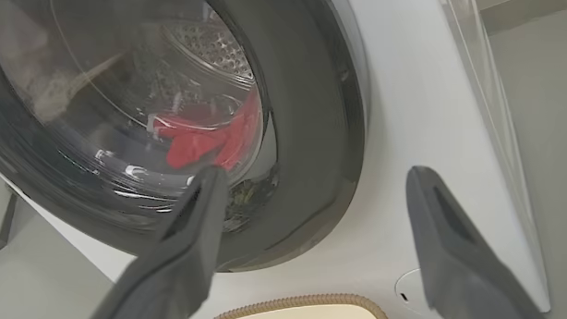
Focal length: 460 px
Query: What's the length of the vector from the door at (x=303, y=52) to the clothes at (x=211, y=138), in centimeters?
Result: 23.5 centimeters.
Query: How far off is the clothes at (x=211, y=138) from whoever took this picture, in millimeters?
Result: 512 millimeters.
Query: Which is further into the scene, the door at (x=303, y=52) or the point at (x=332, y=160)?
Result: The point at (x=332, y=160).
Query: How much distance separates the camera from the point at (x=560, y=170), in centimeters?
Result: 61.6 centimeters.
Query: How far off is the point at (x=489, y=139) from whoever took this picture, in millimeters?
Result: 358 millimeters.
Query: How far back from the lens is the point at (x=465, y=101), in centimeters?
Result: 33.8 centimeters.
